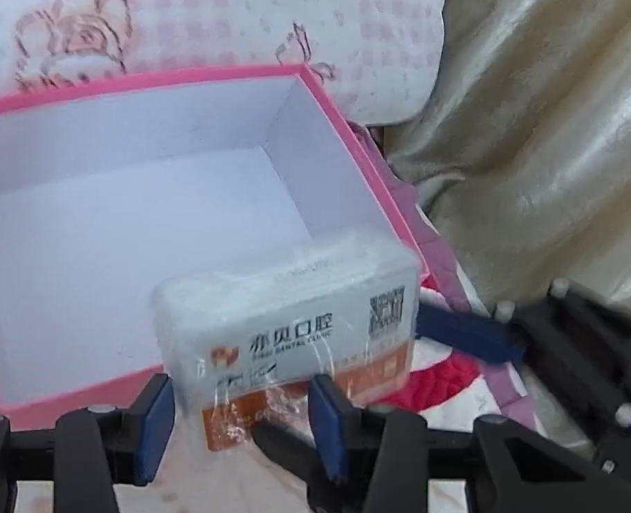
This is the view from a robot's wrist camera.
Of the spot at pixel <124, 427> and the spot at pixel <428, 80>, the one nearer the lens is the spot at pixel <124, 427>.
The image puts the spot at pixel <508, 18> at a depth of 0.673 metres.
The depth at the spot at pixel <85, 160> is 0.386 metres.
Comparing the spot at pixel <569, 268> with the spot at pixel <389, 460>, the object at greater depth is the spot at pixel <569, 268>.
